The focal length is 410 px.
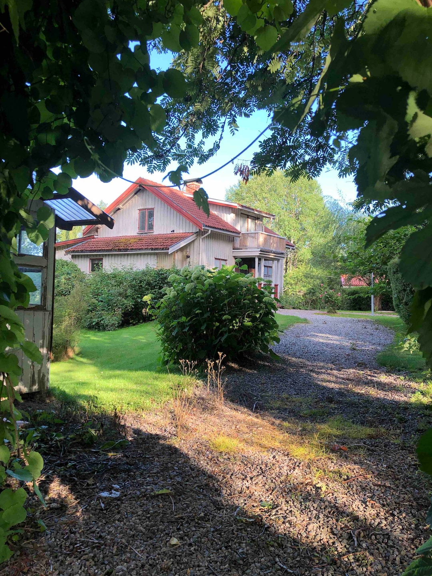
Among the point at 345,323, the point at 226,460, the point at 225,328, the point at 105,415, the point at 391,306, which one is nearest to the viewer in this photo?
the point at 226,460

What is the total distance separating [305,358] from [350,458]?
499 centimetres

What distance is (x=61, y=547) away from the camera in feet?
6.48

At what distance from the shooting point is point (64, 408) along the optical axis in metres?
4.18

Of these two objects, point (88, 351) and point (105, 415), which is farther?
point (88, 351)

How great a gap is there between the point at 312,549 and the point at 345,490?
2.31 feet

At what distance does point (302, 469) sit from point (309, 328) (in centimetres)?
1030

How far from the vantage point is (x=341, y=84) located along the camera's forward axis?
1.34 ft

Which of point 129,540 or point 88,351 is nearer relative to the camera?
point 129,540

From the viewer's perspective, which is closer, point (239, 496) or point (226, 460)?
point (239, 496)

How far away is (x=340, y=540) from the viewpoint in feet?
7.32

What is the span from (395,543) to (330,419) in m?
2.24

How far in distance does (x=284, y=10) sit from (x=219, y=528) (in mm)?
2494

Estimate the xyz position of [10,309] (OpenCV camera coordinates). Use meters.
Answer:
(-0.69, 0.07, 1.37)

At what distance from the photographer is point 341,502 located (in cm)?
261

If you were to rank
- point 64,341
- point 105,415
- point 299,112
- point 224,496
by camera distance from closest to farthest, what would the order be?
point 299,112, point 224,496, point 105,415, point 64,341

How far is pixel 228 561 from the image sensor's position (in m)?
2.02

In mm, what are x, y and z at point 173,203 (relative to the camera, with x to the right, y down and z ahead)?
(-1962, -3876, 18745)

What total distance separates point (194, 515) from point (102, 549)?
0.58 metres

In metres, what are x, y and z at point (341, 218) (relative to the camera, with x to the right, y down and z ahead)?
(9.45, -5.25, 30.87)

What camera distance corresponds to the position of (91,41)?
124 centimetres

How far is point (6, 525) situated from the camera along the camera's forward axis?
4.56ft

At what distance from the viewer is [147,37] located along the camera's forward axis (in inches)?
62.6
